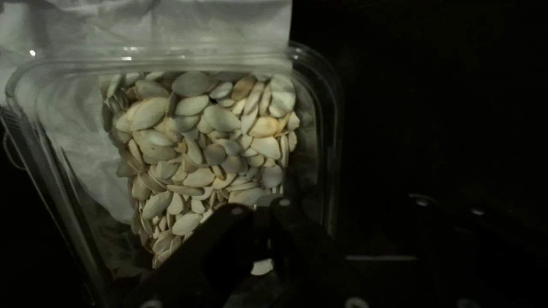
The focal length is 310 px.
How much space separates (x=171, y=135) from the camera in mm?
174

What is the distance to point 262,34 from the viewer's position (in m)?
0.165

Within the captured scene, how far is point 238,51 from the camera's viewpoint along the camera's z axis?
0.548 ft

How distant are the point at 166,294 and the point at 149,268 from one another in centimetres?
16.4

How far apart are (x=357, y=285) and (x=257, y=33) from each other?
13.5 cm

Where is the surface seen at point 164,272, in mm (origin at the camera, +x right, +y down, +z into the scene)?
(-31, 33, 88)

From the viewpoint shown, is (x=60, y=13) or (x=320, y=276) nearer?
(x=320, y=276)

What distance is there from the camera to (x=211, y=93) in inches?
6.61

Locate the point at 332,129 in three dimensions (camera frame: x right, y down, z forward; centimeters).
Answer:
(3.7, -1.7, 20.8)

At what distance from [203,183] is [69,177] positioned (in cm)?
9.3

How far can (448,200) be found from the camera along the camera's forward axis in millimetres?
245

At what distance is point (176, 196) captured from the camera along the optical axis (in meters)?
0.201

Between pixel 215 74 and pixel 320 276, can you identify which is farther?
pixel 215 74

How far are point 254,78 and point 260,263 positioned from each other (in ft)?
0.433

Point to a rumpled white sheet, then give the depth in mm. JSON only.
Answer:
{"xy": [145, 21], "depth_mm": 159}

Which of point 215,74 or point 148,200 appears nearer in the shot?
point 215,74

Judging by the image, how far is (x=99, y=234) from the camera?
8.84 inches

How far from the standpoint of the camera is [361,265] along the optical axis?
9.4 centimetres
